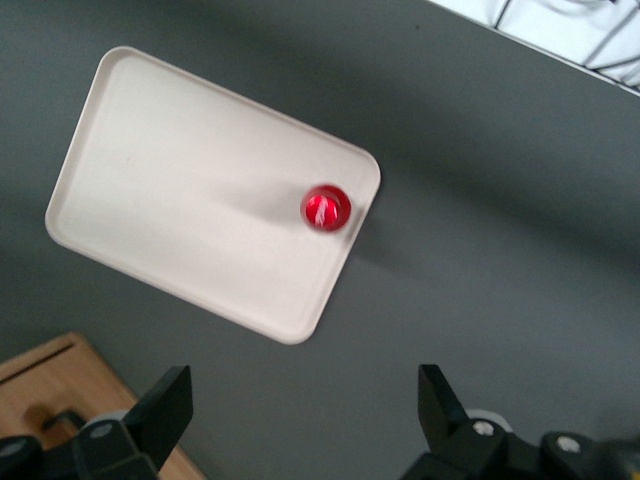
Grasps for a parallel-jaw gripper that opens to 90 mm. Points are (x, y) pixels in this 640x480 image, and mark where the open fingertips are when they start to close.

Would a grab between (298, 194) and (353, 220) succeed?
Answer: Yes

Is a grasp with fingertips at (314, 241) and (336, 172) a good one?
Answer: Yes

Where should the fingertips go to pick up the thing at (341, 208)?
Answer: [[293, 195], [358, 219]]

